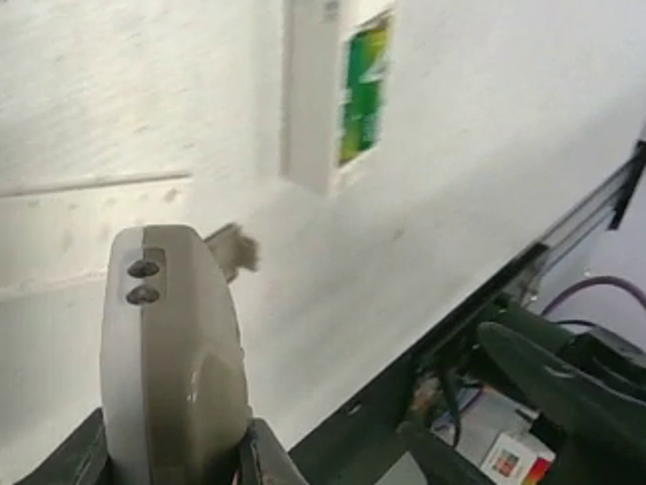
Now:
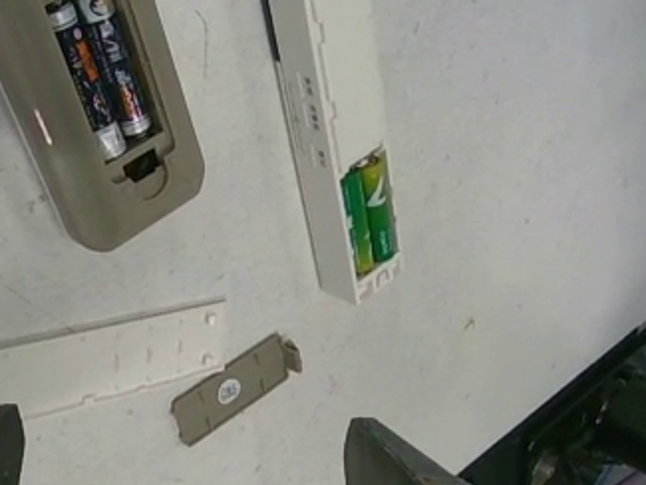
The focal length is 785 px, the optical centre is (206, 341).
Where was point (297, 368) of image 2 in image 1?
[251, 266]
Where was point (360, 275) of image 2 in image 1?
[340, 163]
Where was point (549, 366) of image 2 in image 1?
[446, 287]
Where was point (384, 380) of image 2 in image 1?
[317, 288]
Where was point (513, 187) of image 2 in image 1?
[463, 91]
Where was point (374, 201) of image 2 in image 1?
[370, 76]
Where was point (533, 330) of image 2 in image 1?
[443, 249]
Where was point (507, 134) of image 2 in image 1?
[471, 29]
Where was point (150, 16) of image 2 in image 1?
out of view
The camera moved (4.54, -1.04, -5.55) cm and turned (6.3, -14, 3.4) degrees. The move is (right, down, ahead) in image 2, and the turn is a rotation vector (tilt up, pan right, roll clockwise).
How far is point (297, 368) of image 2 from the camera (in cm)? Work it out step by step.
Match in image 1: (251, 266)
Lens distortion: small
Without the rotation = (251, 266) rotated by (-6.3, 14, -3.4) degrees = (447, 343)
Shift in x = 447 − 297 = 150 px
Pixels from centre = 447 − 206 = 241 px
Depth = (focal length × move right − pixels from centre × move ahead) / shift = (785 × 4.54 − 241 × (-5.55)) / 150 = (3563.9 − (-1337.55)) / 150 = 4901.45 / 150 = 32.7 cm
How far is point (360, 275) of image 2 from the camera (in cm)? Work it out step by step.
Match in image 1: (340, 163)
Lens distortion: small
Without the rotation = (340, 163) rotated by (-6.3, 14, -3.4) degrees = (536, 229)
Shift in x = 536 − 360 = 176 px
Pixels from centre = 536 − 206 = 330 px
Depth = (focal length × move right − pixels from centre × move ahead) / shift = (785 × 4.54 − 330 × (-5.55)) / 176 = (3563.9 − (-1831.5)) / 176 = 5395.4 / 176 = 30.7 cm
